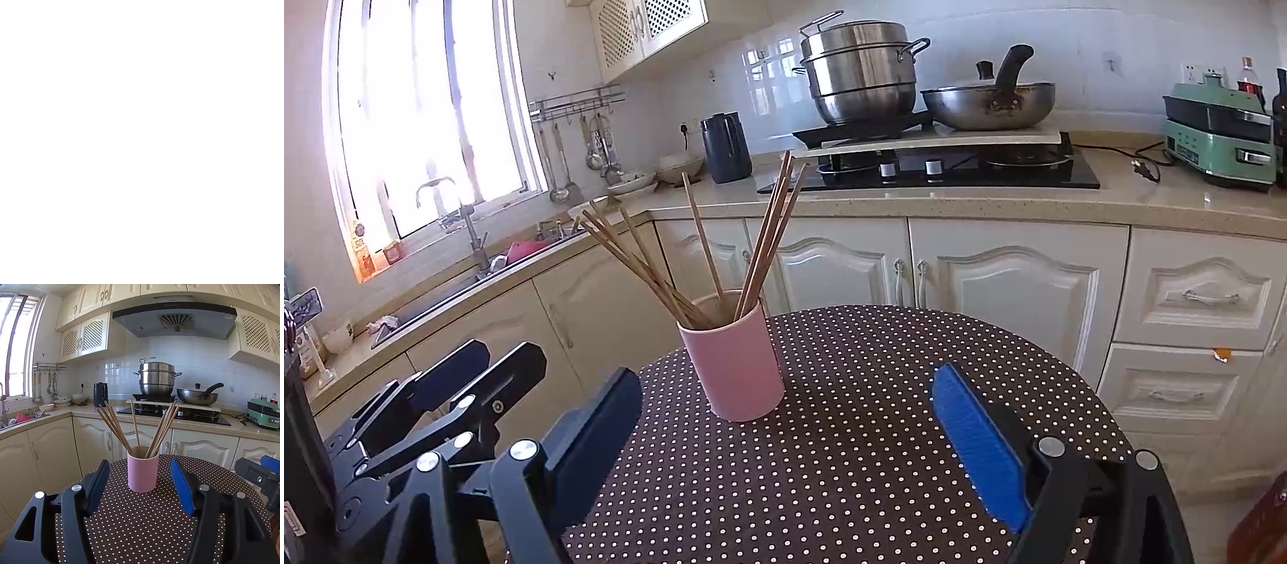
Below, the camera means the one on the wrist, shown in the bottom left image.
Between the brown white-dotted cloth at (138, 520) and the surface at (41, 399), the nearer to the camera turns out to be the brown white-dotted cloth at (138, 520).
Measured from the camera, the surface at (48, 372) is 1184 mm away.
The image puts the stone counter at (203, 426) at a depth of 656 mm.
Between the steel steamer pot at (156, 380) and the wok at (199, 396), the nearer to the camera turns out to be the wok.
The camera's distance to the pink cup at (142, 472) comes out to 306 mm.
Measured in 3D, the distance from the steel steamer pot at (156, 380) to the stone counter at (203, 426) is 453 mm.
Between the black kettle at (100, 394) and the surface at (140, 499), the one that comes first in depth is the surface at (140, 499).
